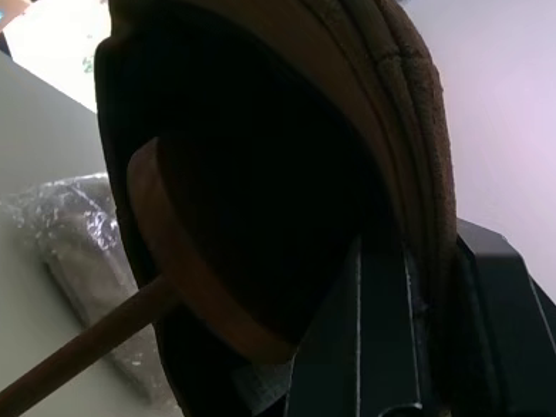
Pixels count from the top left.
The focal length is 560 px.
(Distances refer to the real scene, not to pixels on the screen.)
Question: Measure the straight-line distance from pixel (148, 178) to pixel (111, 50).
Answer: 41 millimetres

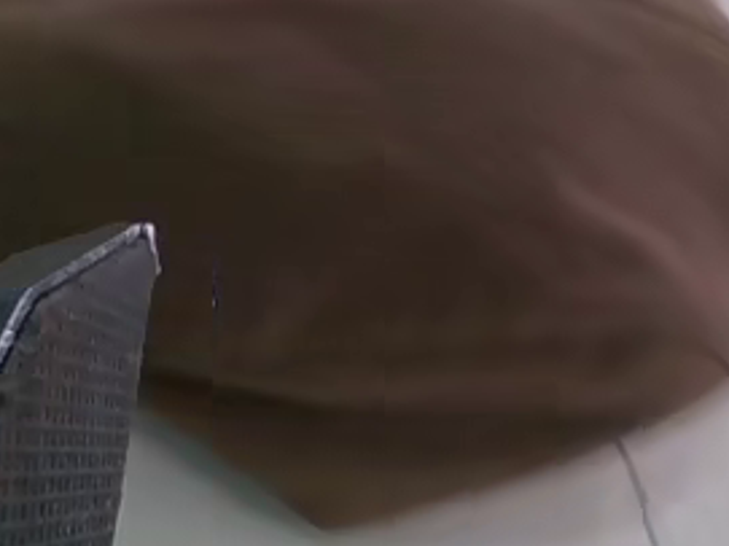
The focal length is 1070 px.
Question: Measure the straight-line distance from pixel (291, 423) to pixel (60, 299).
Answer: 169 millimetres

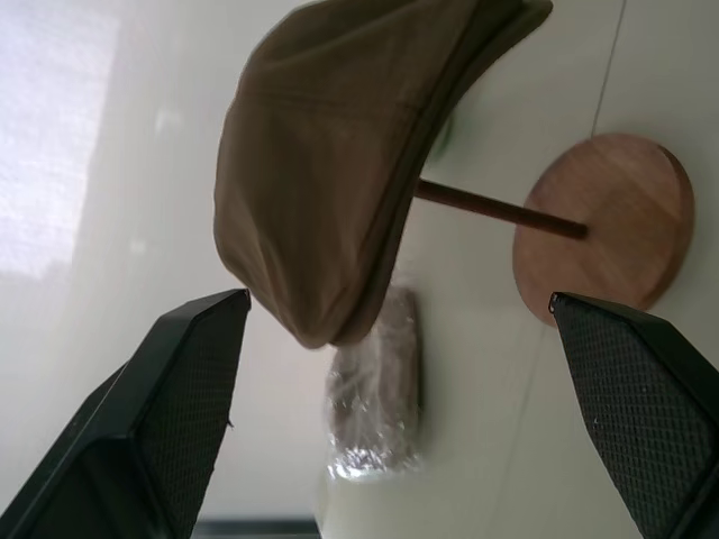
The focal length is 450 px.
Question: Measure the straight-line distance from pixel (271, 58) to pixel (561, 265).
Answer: 250 millimetres

